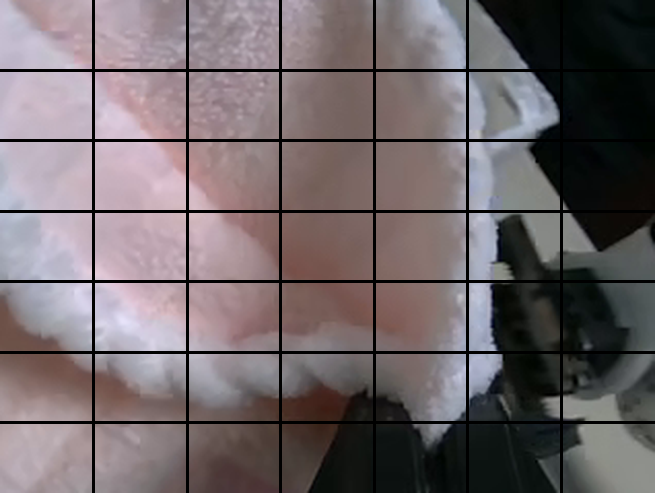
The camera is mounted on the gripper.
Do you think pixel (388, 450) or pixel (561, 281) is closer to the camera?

pixel (388, 450)

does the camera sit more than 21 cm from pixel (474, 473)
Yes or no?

no

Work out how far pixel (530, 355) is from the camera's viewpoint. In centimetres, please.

34.9

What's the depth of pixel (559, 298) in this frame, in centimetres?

34.4

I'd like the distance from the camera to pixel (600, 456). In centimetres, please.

51.2

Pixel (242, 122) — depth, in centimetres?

12.7

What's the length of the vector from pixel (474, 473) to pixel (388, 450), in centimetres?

1.0

